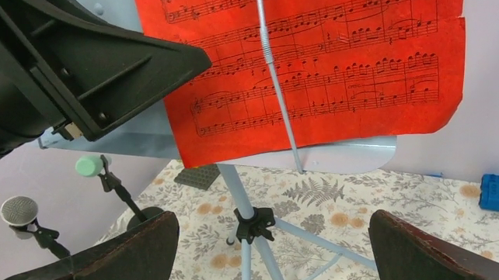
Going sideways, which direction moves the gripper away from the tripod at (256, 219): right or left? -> Right
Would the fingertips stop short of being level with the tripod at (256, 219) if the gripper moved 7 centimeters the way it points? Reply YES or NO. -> YES
